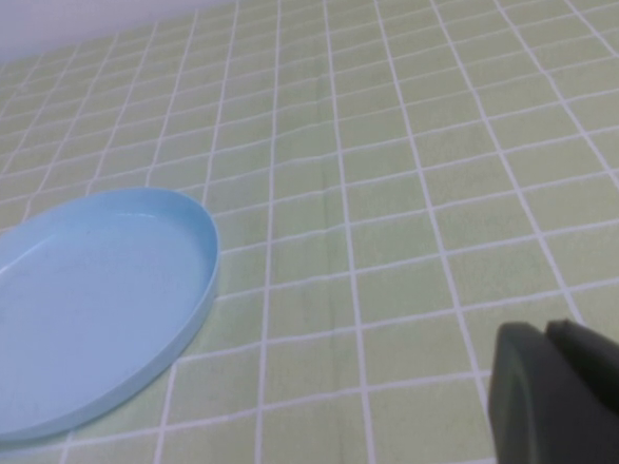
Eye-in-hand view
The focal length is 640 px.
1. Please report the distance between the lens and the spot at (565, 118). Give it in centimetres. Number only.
40.3
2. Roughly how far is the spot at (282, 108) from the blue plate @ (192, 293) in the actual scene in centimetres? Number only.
20.5
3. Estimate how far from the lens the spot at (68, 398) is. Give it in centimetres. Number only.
32.5
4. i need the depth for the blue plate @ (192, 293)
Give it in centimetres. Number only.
36.0
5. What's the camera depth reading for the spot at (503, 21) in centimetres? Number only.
52.2
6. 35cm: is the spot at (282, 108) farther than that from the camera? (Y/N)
Y
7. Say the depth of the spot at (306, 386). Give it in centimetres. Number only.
29.4
